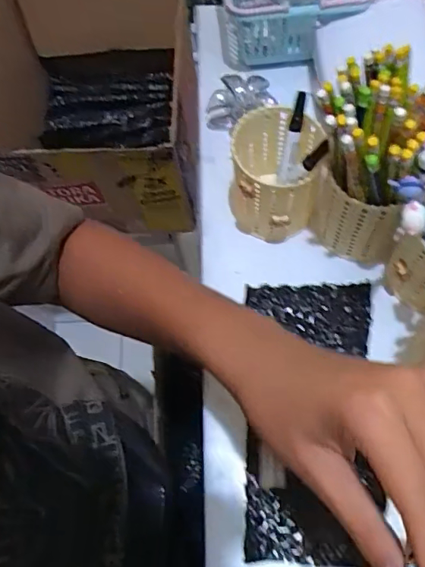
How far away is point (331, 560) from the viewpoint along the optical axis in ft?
1.254

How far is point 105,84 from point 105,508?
831 millimetres

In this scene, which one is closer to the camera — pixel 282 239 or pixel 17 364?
pixel 17 364

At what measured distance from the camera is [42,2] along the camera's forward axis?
878 millimetres

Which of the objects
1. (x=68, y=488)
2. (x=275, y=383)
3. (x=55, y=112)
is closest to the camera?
(x=275, y=383)

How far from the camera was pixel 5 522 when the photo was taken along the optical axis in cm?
38.4

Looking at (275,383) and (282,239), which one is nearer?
(275,383)

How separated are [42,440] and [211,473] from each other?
0.149 metres

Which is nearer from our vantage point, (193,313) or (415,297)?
(193,313)

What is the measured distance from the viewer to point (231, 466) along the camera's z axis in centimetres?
41.6

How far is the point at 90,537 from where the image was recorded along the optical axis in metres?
0.434

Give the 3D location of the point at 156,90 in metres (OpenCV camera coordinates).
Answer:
(-0.108, -0.381, 1.006)

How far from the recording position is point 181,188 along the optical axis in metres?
0.813

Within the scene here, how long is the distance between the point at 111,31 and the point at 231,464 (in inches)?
32.22

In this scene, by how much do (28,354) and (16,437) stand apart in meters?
0.093

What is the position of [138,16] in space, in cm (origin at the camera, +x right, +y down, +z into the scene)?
(-12.7, -46.4, 89.0)

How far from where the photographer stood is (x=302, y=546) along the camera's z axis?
39.0 cm

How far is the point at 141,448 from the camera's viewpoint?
0.531m

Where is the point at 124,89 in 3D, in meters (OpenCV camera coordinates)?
(-0.173, -0.384, 1.011)

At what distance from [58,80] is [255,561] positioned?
3.156 feet

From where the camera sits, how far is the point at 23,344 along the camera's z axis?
0.473 metres

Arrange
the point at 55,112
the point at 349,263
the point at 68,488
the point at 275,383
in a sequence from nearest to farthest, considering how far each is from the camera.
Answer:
the point at 275,383 < the point at 68,488 < the point at 349,263 < the point at 55,112

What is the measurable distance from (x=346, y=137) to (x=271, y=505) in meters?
0.297
